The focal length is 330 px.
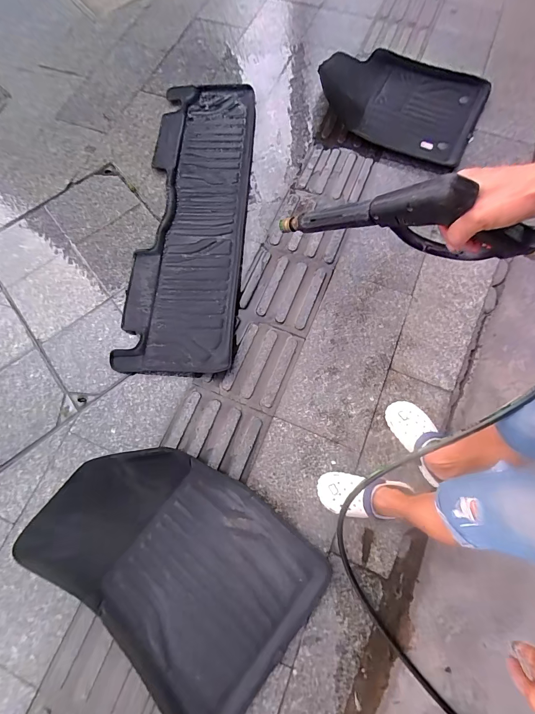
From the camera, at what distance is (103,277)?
1259mm

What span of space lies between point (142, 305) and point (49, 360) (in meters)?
0.38

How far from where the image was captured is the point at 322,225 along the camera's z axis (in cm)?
48.8

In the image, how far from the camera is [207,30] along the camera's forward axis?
59.13 inches

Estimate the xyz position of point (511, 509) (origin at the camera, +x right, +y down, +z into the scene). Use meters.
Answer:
(0.334, 0.208, 0.449)

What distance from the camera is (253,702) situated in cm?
85.5

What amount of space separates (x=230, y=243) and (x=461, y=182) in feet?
3.34

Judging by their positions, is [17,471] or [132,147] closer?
[17,471]

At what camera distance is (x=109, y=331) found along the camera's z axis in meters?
1.19

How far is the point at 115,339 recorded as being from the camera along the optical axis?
46.63 inches

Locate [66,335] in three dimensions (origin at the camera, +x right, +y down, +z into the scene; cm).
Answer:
(-73.0, -7.8, 119.2)

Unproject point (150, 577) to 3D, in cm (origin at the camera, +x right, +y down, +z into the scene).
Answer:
(-33.1, 62.5, 92.9)

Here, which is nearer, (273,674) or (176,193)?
(273,674)

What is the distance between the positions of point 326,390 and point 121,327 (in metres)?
0.77

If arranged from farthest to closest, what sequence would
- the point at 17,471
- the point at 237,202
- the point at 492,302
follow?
the point at 237,202 > the point at 492,302 > the point at 17,471

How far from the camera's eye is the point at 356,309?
118.4 centimetres

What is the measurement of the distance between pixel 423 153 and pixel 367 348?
0.86 meters

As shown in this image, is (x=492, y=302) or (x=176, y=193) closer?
(x=492, y=302)

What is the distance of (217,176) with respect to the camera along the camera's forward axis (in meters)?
1.35

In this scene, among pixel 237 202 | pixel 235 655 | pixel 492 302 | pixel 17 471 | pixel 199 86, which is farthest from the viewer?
pixel 199 86

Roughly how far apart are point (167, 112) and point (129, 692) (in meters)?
2.02

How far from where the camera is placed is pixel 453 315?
116.2 cm

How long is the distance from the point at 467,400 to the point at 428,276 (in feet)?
1.50
